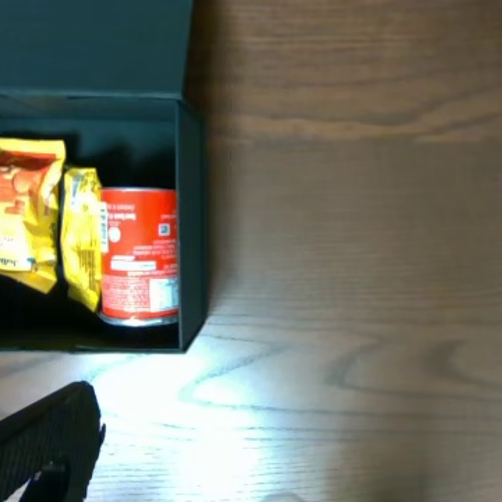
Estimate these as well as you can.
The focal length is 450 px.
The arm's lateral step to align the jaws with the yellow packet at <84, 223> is 178 millimeters to the left.
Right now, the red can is 271 millimeters from the gripper tips.
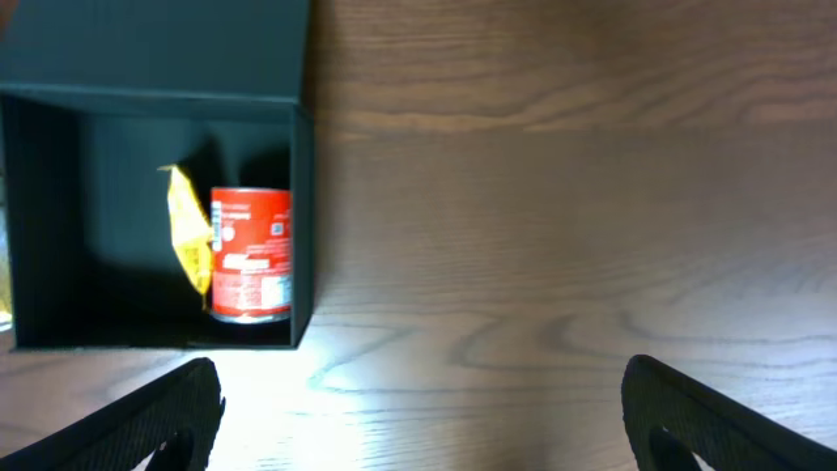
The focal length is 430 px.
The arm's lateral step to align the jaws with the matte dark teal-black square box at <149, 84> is 181 millimeters to the left.
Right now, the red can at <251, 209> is 253 millimeters from the gripper tips.
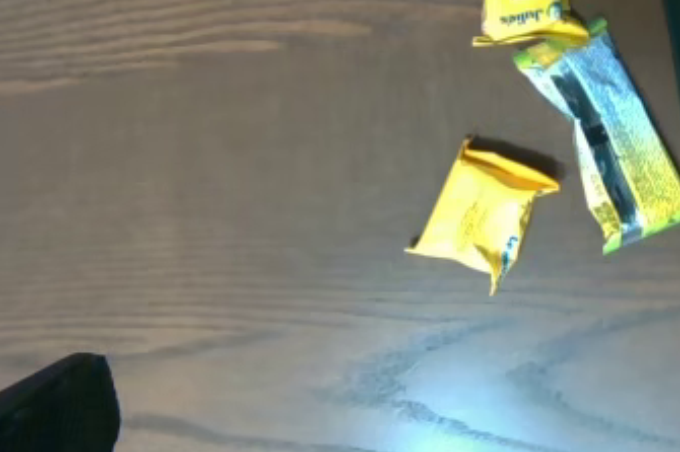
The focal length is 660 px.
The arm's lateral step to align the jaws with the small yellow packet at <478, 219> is 35 millimeters to the right.
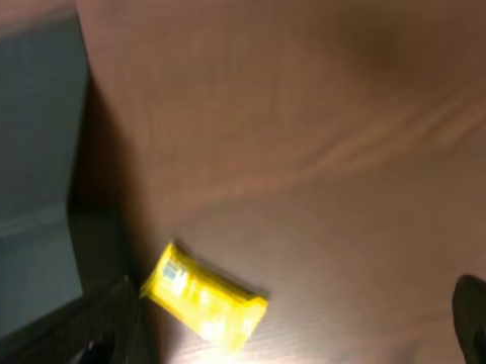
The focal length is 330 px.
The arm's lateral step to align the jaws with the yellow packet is 67 millimeters to the left.
